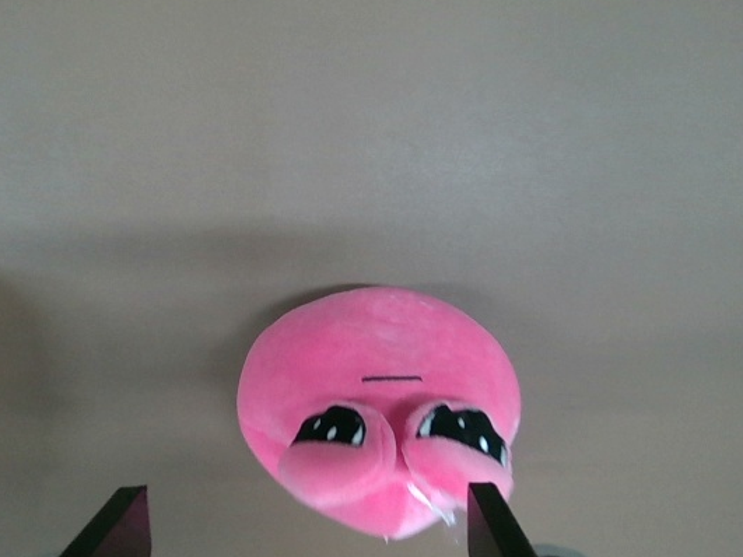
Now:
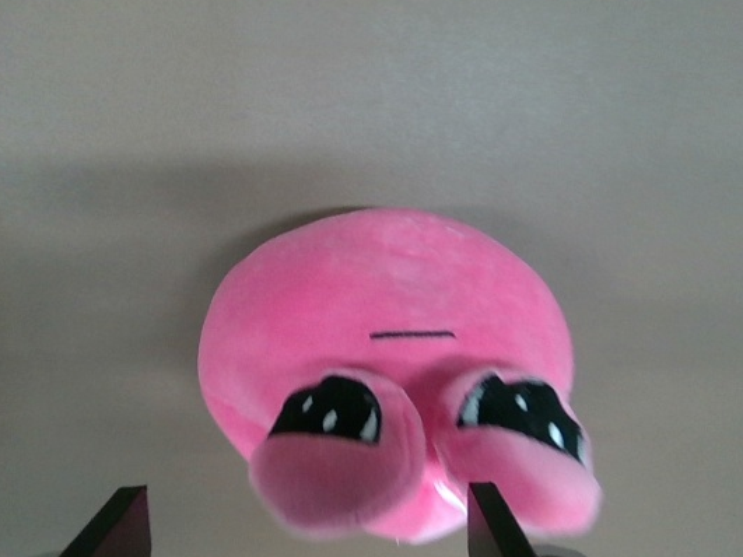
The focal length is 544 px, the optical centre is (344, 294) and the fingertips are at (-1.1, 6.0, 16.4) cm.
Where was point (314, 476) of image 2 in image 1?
[320, 467]
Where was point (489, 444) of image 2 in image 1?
[436, 448]
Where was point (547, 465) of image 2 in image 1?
[474, 462]
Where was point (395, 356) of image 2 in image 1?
[378, 393]
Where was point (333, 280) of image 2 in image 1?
[337, 340]
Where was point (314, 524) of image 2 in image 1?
[318, 497]
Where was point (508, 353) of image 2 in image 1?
[461, 392]
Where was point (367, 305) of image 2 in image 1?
[360, 358]
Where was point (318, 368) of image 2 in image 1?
[325, 402]
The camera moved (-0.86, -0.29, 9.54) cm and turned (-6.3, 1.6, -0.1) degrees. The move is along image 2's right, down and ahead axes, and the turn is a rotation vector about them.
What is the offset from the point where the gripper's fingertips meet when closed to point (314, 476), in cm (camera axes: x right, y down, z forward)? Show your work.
Same point in image 1: (320, 467)
Lens distortion: small
Without the rotation = (320, 467) rotated by (6.3, -1.6, 0.1) degrees = (305, 403)
Disparity in y = 403 - 476 = -73 px
Pixels from centre = 403 - 294 = 109 px
Depth = (focal length * move down - pixels from centre * move ahead) / disparity = (544 * (-0.29) - 109 * 9.54) / (-73) = (-157.76 - 1039.86) / (-73) = -1197.62 / (-73) = 16.4 cm
Right of the camera = (x - centre x) * depth / focal length = (314 - 344) * 16.4 / 544 = -0.9 cm
Down from the camera = (y - centre y) * depth / focal length = (476 - 294) * 16.4 / 544 = 5.5 cm
Offset = (right, down, depth) - fingertips = (-0.9, 5.5, 16.4) - (-1.1, 6.0, 16.4) = (0.2, -0.5, 0.0) cm
If I closed now, would that point be between the fingertips? yes
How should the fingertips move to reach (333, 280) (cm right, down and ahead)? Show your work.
Same point in image 1: (337, 340)
Lens distortion: small
Without the rotation = (337, 340) rotated by (6.3, -1.6, 0.1) degrees = (322, 280)
Disparity in x = 322 - 333 = -11 px
Pixels from centre = 322 - 344 = -22 px
Depth = (focal length * move right - pixels from centre * move ahead) / disparity = (544 * (-0.86) - (-22) * 9.54) / (-11) = (-467.84 - (-209.88)) / (-11) = -257.96 / (-11) = 23.5 cm
Right of the camera = (x - centre x) * depth / focal length = (333 - 344) * 23.5 / 544 = -0.5 cm
Down from the camera = (y - centre y) * depth / focal length = (280 - 294) * 23.5 / 544 = -0.6 cm
Offset = (right, down, depth) - fingertips = (-0.5, -0.6, 23.5) - (-1.1, 6.0, 16.4) = (0.6, -6.6, 7.1) cm
If I closed now, would that point be between the fingertips? no
